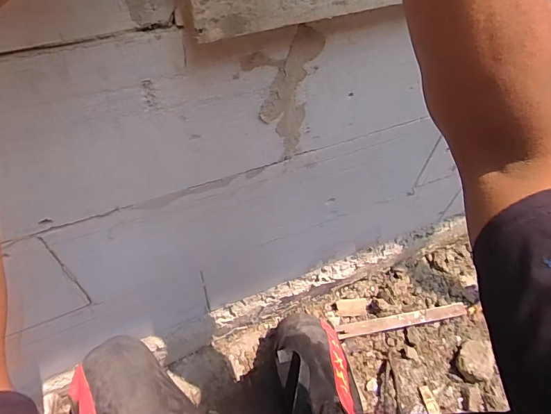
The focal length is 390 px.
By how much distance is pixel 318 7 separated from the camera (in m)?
0.33

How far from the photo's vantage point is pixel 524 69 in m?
0.23

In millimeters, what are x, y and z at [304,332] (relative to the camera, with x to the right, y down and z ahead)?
(59, 255, 789)

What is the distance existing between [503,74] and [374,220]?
569 millimetres

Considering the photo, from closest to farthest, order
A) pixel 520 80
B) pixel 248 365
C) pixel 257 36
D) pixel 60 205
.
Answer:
1. pixel 520 80
2. pixel 257 36
3. pixel 60 205
4. pixel 248 365

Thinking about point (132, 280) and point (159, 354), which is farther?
point (159, 354)

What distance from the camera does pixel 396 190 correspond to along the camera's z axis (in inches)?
28.61

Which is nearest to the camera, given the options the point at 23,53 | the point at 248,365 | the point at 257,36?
the point at 23,53

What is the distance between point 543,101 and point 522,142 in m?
0.03

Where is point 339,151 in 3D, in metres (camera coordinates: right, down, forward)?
(0.090, -0.078, 0.544)

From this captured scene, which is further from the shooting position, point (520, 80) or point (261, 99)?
point (261, 99)

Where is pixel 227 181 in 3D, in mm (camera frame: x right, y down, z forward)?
(-61, -32, 493)

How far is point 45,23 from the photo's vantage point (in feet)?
0.92

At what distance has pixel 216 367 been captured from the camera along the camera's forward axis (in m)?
0.90

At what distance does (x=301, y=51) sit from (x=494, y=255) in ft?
0.85

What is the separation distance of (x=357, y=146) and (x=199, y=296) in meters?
0.43

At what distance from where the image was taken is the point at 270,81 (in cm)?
40.3

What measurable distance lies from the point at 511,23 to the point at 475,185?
0.369 ft

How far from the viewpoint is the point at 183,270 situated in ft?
2.40

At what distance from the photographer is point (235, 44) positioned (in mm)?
355

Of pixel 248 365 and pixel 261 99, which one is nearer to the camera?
pixel 261 99

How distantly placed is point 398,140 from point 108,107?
39.8 centimetres

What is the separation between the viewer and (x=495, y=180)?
270mm
